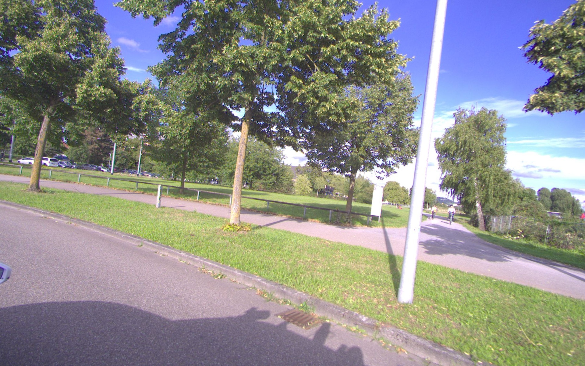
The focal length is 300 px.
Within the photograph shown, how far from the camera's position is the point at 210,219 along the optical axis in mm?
11079

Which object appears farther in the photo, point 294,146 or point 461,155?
point 461,155

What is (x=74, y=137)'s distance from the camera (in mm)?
23222

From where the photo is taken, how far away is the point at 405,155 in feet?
47.9

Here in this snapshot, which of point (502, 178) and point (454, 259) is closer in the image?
point (454, 259)

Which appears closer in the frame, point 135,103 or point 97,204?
point 97,204

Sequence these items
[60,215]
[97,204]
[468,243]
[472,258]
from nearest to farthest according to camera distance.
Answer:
[60,215] < [472,258] < [97,204] < [468,243]

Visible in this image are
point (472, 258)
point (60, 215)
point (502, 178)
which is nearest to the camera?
point (60, 215)

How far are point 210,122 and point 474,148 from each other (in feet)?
87.3

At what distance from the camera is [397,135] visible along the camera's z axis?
13908 mm

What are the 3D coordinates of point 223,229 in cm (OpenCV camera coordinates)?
(-194, 100, 824)

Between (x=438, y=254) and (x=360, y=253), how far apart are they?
3011 millimetres

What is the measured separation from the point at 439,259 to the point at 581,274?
166 inches

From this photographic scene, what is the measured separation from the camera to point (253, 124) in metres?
9.34

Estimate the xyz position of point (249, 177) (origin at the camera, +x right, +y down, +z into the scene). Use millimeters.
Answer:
(-6714, -2053, 45161)

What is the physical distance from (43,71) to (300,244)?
37.1ft

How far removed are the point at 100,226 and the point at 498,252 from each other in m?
13.0

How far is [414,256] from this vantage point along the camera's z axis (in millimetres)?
4434

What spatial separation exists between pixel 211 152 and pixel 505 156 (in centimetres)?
2696

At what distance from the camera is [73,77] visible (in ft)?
39.6

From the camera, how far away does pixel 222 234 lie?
783 centimetres

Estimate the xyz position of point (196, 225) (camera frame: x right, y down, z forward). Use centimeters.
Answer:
(-298, 101, 918)

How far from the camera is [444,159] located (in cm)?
2888
